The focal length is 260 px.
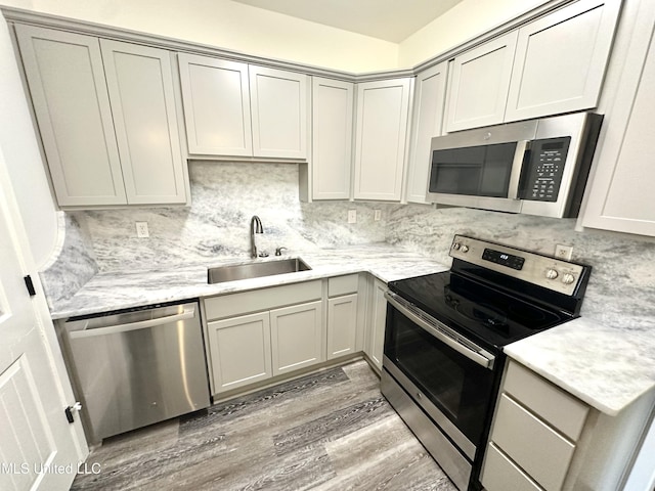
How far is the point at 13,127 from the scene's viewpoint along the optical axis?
4.05ft

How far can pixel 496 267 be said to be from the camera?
1689 millimetres

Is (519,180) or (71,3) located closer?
(519,180)

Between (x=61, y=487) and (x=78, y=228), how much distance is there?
142 centimetres

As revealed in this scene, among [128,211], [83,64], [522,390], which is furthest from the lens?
[128,211]

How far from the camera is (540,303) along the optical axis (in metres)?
1.46

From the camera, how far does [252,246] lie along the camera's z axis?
7.47ft

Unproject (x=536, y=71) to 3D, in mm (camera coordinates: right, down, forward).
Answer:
(970, -809, 1209)

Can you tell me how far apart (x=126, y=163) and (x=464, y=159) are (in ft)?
6.67

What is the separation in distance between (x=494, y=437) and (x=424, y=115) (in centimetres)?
195

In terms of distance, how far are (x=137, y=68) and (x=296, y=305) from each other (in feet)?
5.82

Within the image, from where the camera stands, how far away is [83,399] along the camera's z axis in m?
1.51

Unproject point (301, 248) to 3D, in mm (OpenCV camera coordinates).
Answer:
(-250, 25, 2500)

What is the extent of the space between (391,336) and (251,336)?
3.28 feet

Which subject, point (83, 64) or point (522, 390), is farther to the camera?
point (83, 64)

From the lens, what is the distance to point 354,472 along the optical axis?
1505mm

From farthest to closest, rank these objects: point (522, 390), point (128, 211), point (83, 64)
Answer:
point (128, 211)
point (83, 64)
point (522, 390)

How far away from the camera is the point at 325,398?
2.00 metres

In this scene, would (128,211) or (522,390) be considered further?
(128,211)

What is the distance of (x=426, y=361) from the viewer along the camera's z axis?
1.56 m

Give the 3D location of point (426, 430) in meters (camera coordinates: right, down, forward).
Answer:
(0.60, 1.12, 1.58)

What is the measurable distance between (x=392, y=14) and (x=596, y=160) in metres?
1.82

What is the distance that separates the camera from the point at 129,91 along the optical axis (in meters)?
1.53
